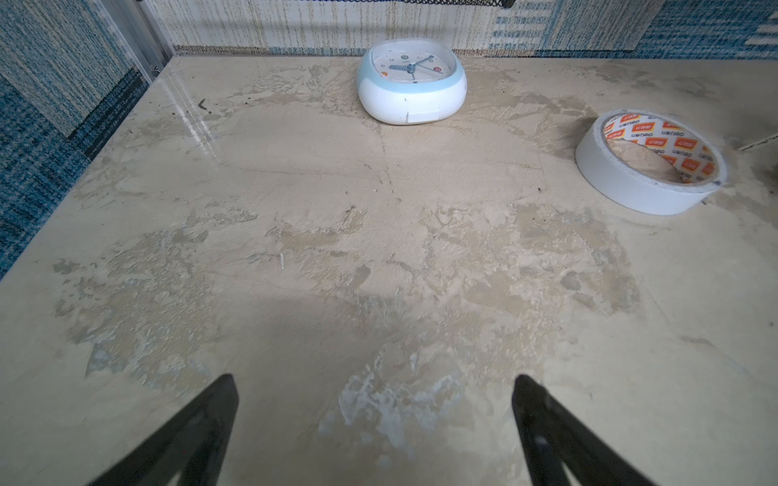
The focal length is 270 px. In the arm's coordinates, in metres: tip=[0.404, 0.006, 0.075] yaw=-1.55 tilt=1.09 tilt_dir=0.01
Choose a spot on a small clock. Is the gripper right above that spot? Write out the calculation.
Small clock: pixel (411, 82)
Where the gripper would land: (376, 407)
Gap right in the picture ≈ 0.033 m
Gap up in the picture ≈ 0.231 m
Picture right, in the arm's axes = (cos(yaw), sin(yaw)) = (cos(-1.55), sin(-1.55)) = (0.021, -1.000)
Picture up, in the arm's axes = (-sin(yaw), cos(yaw)) = (1.000, 0.021)
Move = gap right * picture right + gap up * picture up = 0.033 * (0.021, -1.000) + 0.231 * (1.000, 0.021) = (0.232, -0.028) m
Target = tip + move = (0.404, 0.006) + (0.232, -0.028) = (0.636, -0.022) m
Length of the move = sqrt(0.232^2 + (-0.028)^2) = 0.234 m
Lined up (within 0.02 m)? 0.234 >= 0.02, so no
